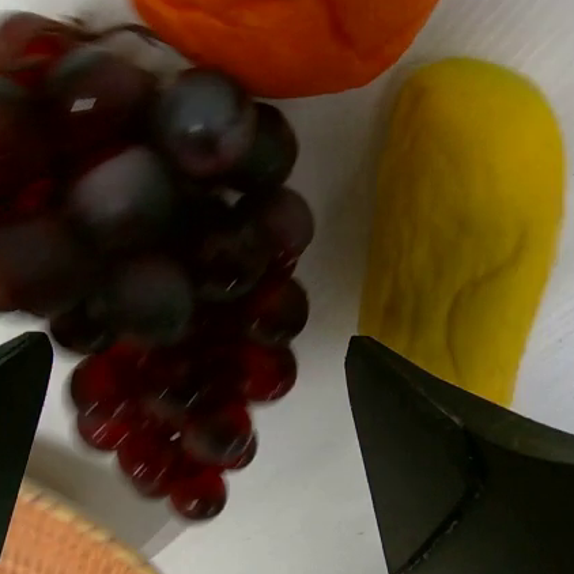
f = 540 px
side shift to align with the wicker fruit bowl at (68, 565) (cm): 5 to the left
the oblong yellow fruit left-right relation to gripper: right
